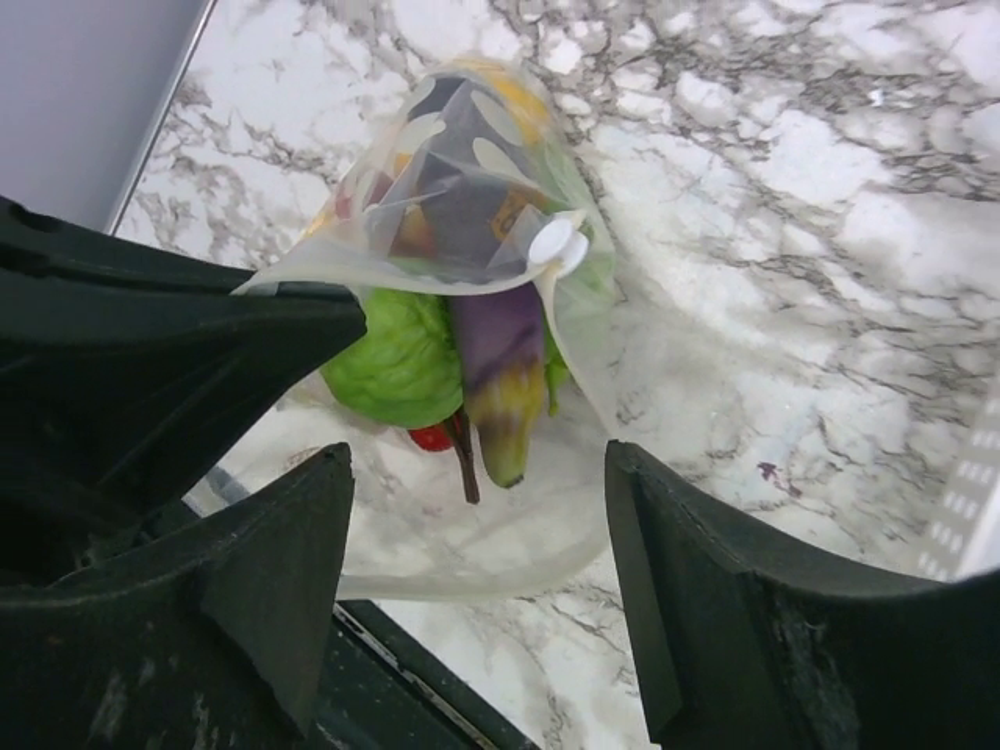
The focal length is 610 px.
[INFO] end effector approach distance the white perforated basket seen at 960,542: 0.020 metres
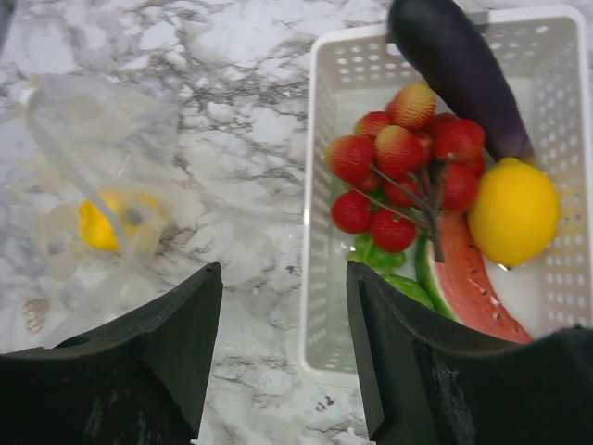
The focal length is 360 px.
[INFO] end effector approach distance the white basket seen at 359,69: 0.263 metres
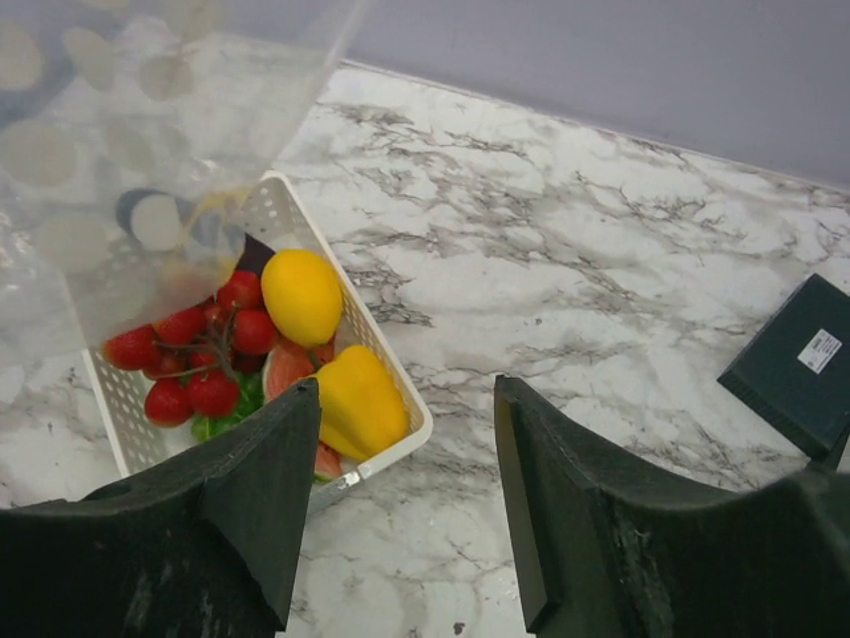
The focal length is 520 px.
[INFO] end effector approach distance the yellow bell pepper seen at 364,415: 0.122 metres
